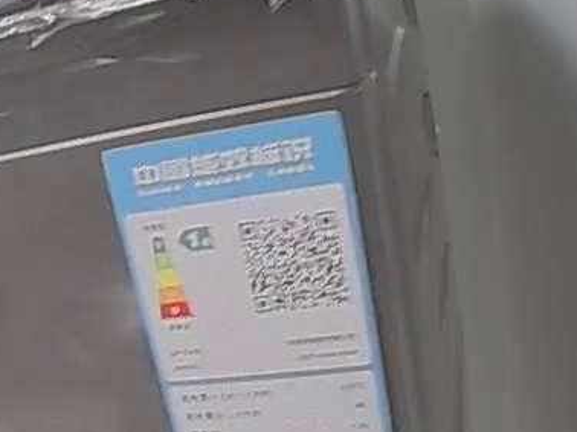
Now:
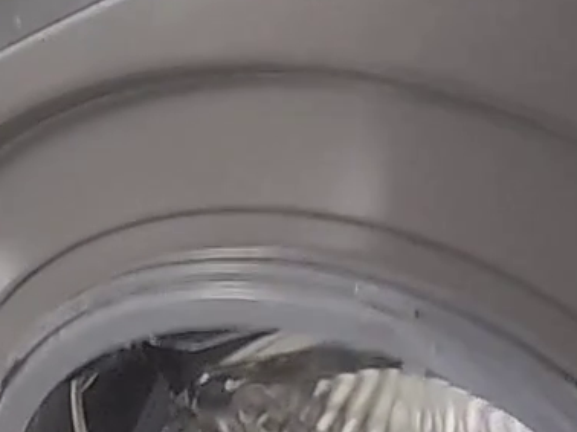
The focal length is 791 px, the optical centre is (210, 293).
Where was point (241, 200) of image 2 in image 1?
out of view
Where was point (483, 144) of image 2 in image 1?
out of view
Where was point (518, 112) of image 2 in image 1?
out of view
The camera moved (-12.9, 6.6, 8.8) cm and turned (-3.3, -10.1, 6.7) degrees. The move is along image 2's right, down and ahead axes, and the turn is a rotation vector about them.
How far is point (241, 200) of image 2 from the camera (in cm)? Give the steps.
Match in image 1: out of view, so can't triangulate
Depth ≈ 25.0 cm
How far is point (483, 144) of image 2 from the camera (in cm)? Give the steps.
Match in image 1: out of view, so can't triangulate
Depth ≈ 20.7 cm
